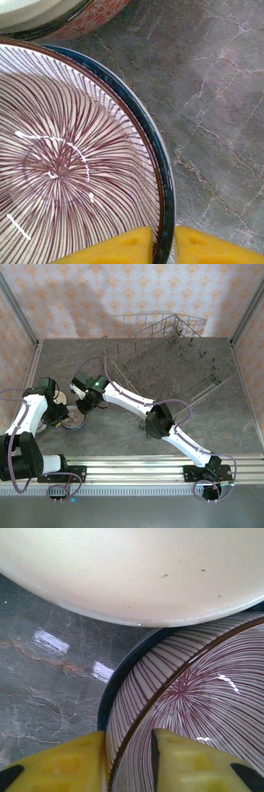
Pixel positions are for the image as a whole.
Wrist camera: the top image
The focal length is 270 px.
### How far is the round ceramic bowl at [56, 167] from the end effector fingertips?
0.073 meters

